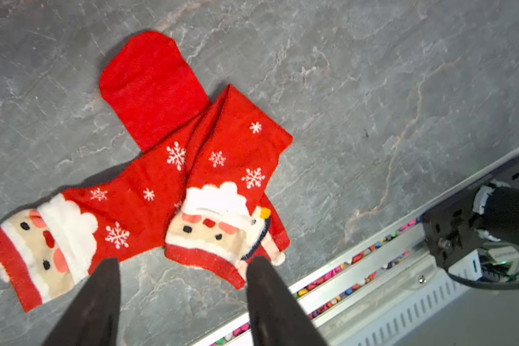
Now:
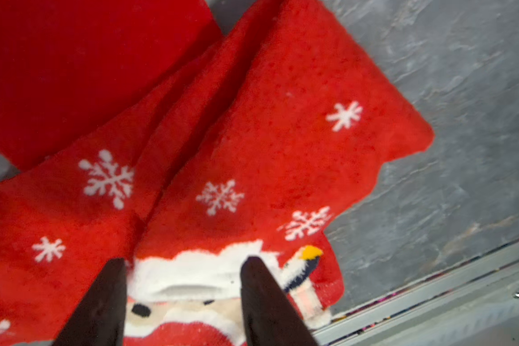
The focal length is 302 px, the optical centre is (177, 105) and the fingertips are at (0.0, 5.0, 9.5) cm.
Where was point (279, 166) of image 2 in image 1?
[237, 147]
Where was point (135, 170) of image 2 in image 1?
[186, 150]
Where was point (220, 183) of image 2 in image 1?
[216, 152]
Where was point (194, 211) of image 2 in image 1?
[208, 164]
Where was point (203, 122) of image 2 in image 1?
[208, 130]
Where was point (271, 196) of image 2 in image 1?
[236, 160]
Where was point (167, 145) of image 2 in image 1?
[197, 138]
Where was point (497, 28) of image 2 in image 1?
[313, 104]
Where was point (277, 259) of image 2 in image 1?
[246, 205]
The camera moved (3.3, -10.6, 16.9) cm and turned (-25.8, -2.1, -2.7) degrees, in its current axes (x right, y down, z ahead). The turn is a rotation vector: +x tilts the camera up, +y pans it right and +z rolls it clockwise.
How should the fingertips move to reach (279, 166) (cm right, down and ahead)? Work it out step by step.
Match in image 1: (237, 147)
Lens distortion: small
With the camera's turn undone = (237, 147) rotated by (25.8, 2.1, 2.7) degrees = (253, 11)
Parallax in y = 11 - 166 = -155 px
Pixels from centre = 11 - 105 = -94 px
Depth = (focal length * move down - pixels from centre * move ahead) / parallax = (302 * (-10.6) - (-94) * 16.9) / (-155) = (-3201.2 - (-1588.6)) / (-155) = -1612.6 / (-155) = 10.4 cm
Right of the camera = (x - centre x) * depth / focal length = (279 - 177) * 10.4 / 302 = 3.5 cm
Down from the camera = (y - centre y) * depth / focal length = (166 - 105) * 10.4 / 302 = 2.1 cm
From the fingertips = (right, down, depth) - fingertips = (3.5, 2.1, 10.4) - (0.0, 5.0, 9.5) = (3.5, -2.9, 0.9) cm
Would closing now pinch that exact spot? no
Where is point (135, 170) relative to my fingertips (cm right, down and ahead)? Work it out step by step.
Match in image 1: (186, 150)
Lens distortion: small
With the camera's turn undone = (186, 150) rotated by (25.8, 2.1, 2.7) degrees = (199, 11)
Parallax in y = 11 - 170 = -159 px
Pixels from centre = 11 - 105 = -94 px
Depth = (focal length * move down - pixels from centre * move ahead) / parallax = (302 * (-10.6) - (-94) * 16.9) / (-159) = (-3201.2 - (-1588.6)) / (-159) = -1612.6 / (-159) = 10.1 cm
Right of the camera = (x - centre x) * depth / focal length = (135 - 177) * 10.1 / 302 = -1.4 cm
Down from the camera = (y - centre y) * depth / focal length = (170 - 105) * 10.1 / 302 = 2.2 cm
From the fingertips = (right, down, depth) - fingertips = (-1.4, 2.2, 10.1) - (0.0, 5.0, 9.5) = (-1.4, -2.8, 0.6) cm
Would closing now pinch that exact spot? no
